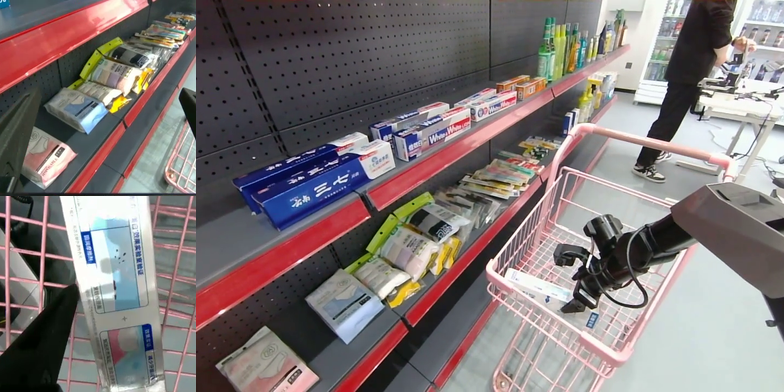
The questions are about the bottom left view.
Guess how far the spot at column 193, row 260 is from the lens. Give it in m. About 0.706 meters
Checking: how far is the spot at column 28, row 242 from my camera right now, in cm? About 69.4 centimeters
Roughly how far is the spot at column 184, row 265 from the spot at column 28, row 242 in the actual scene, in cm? About 54.6 centimeters
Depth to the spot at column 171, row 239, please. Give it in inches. About 27.8 inches
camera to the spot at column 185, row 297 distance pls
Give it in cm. About 72.7 centimeters
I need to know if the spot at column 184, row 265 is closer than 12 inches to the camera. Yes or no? No
